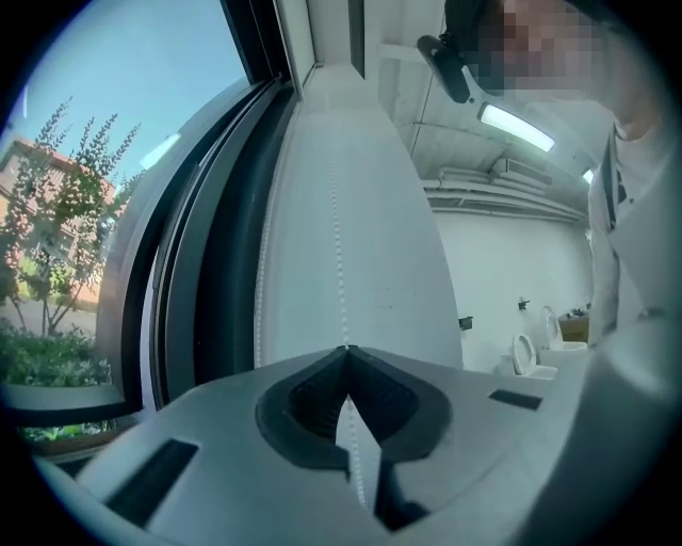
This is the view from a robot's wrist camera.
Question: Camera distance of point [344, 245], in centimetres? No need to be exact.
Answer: I'd estimate 18 centimetres.

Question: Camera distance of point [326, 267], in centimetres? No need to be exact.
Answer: I'd estimate 18 centimetres.

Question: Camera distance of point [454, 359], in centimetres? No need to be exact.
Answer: I'd estimate 14 centimetres.

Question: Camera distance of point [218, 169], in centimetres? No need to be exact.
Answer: I'd estimate 15 centimetres.

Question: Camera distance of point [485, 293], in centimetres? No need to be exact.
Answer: I'd estimate 154 centimetres.

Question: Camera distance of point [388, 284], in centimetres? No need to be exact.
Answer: I'd estimate 17 centimetres.

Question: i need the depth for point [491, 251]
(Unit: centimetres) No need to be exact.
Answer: I'd say 169 centimetres.

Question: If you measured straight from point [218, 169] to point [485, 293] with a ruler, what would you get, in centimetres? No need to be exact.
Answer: It's about 235 centimetres.

